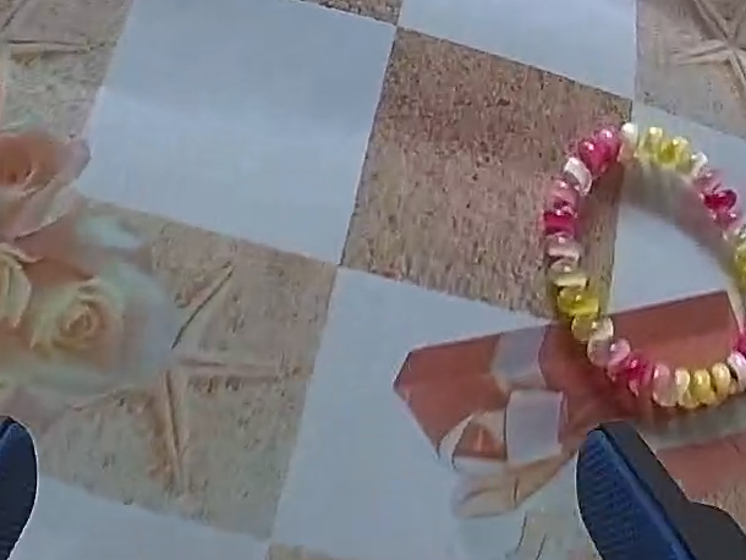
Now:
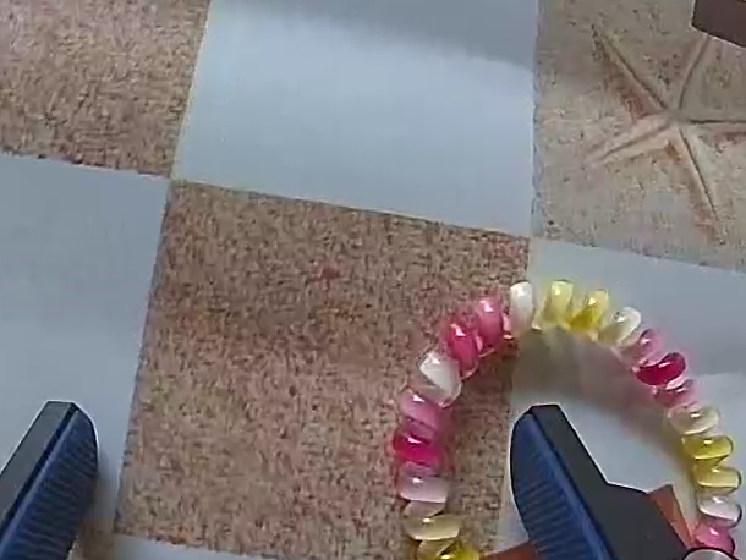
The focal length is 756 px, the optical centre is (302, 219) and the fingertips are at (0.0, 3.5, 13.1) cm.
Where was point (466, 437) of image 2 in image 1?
[589, 226]
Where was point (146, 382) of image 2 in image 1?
[372, 159]
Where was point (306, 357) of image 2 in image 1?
[484, 156]
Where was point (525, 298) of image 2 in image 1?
[632, 133]
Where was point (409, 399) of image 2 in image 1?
[556, 187]
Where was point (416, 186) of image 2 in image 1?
[560, 55]
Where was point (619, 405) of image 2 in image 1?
[692, 229]
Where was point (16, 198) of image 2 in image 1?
[278, 27]
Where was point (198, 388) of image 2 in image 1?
[410, 167]
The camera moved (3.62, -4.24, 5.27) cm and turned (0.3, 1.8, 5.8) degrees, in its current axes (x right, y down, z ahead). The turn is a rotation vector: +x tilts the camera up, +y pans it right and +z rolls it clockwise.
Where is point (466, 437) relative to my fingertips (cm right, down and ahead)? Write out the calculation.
In image 1: (589, 226)
Lens distortion: small
Without the rotation = (589, 226) rotated by (-0.3, -1.8, -5.8) degrees = (562, 202)
Disparity in y = 202 − 437 = -235 px
Pixels from centre = 202 − 219 = -17 px
Depth = (focal length × move down − pixels from centre × move ahead) / disparity = (756 × (-4.24) − (-17) × 5.27) / (-235) = (-3205.44 − (-89.59)) / (-235) = -3115.85 / (-235) = 13.3 cm
Right of the camera ≈ 3.0 cm
Down from the camera ≈ 4.0 cm
Offset = (right, down, depth) − fingertips = (3.0, 4.0, 13.3) − (0.0, 3.5, 13.1) = (3.0, 0.5, 0.2) cm
Between the fingers? maybe
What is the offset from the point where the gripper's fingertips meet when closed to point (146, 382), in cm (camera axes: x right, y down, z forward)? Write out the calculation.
In image 1: (372, 159)
Lens distortion: small
Without the rotation = (372, 159) rotated by (-0.3, -1.8, -5.8) degrees = (342, 158)
Disparity in y = 158 − 382 = -224 px
Pixels from centre = 158 − 219 = -61 px
Depth = (focal length × move down − pixels from centre × move ahead) / disparity = (756 × (-4.24) − (-61) × 5.27) / (-224) = (-3205.44 − (-321.47)) / (-224) = -2883.97 / (-224) = 12.9 cm
Right of the camera ≈ -2.8 cm
Down from the camera ≈ 2.9 cm
Offset = (right, down, depth) − fingertips = (-2.8, 2.9, 12.9) − (0.0, 3.5, 13.1) = (-2.8, -0.6, -0.2) cm
Between the fingers? maybe
